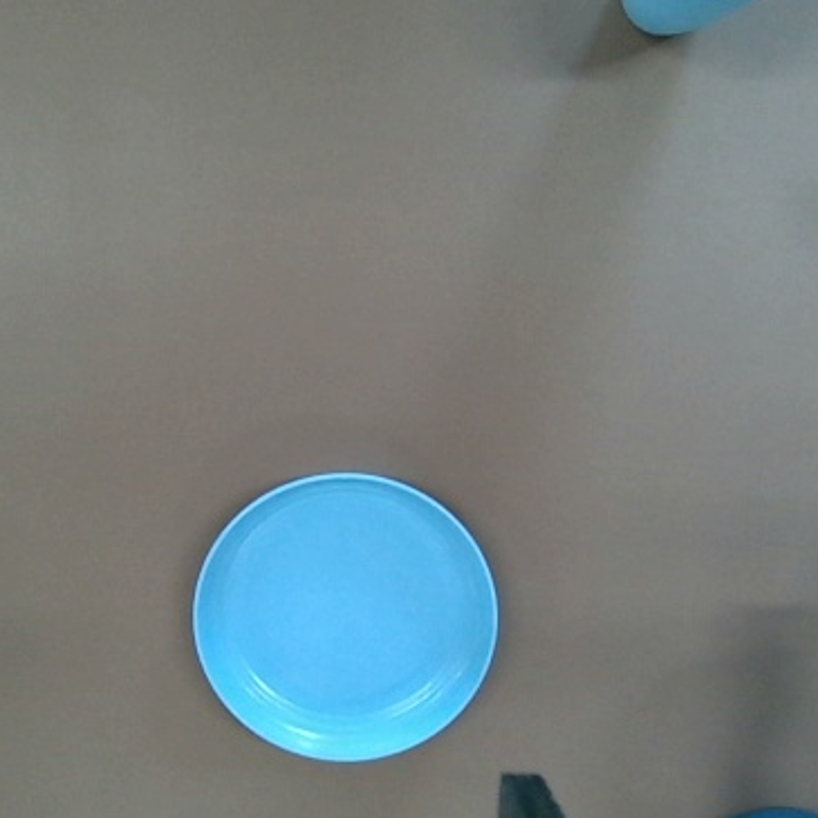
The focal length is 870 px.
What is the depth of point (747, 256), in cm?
53.7
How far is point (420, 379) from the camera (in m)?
0.560
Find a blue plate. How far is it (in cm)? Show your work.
Pixel: (344, 603)
Edges: (193, 617), (496, 617)
Size in the image = 496 - 193 = 303 px
Actual size ≈ 20.0 cm
Depth = focal length * actual size / size in the image = 870 * 20.0 / 303 = 57.4 cm
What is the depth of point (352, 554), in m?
0.579
